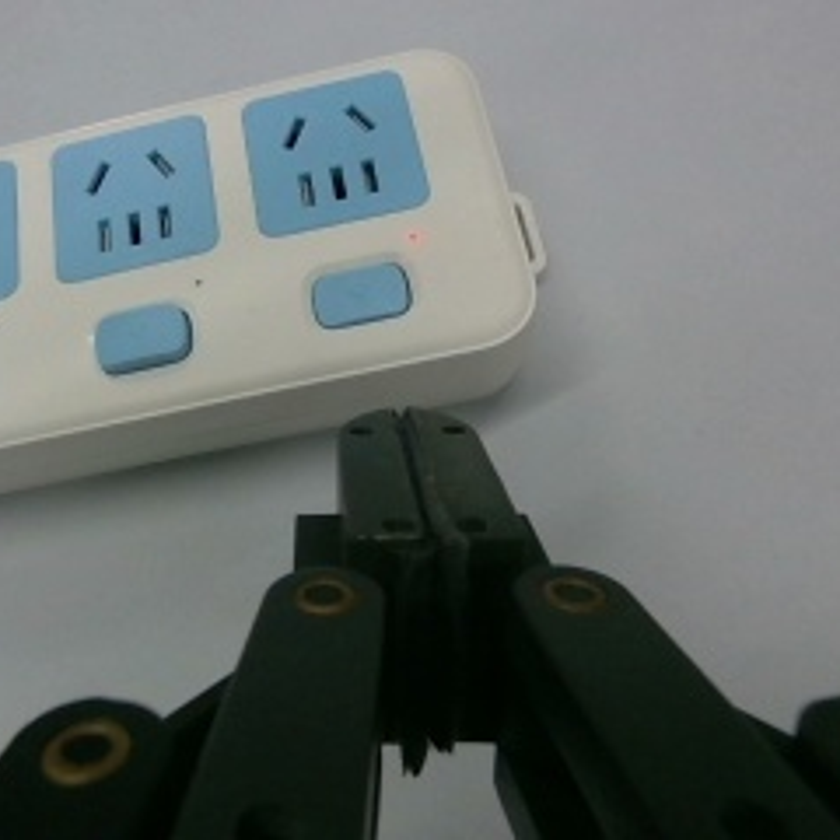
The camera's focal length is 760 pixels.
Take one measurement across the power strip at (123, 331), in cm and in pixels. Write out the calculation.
Actual span: about 7.4 cm
Edge pixels: (83, 128), (150, 461)
Apparent span = sqrt((150 - 83)^2 + (461 - 128)^2) = 340 px
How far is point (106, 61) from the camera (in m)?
0.209
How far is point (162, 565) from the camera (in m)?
0.163
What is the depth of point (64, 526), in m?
0.169
